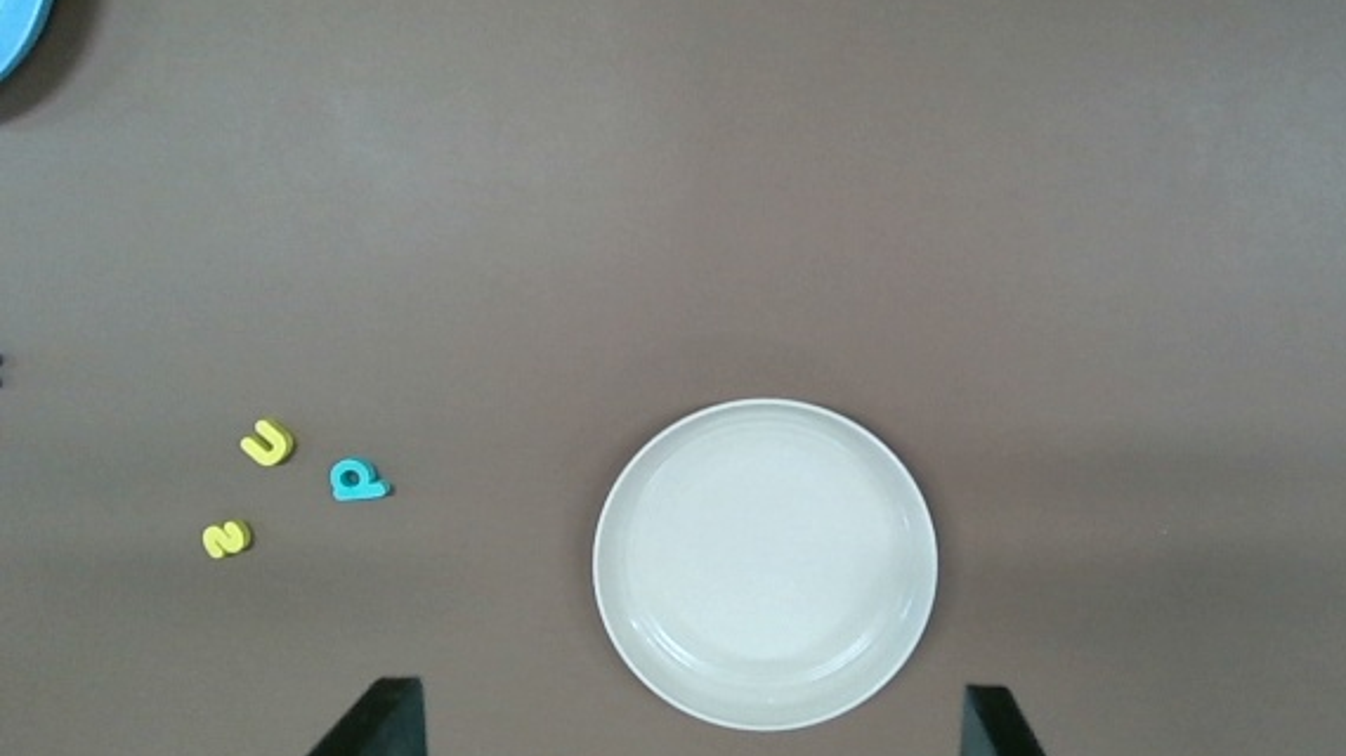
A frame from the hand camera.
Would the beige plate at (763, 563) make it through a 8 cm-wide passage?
no
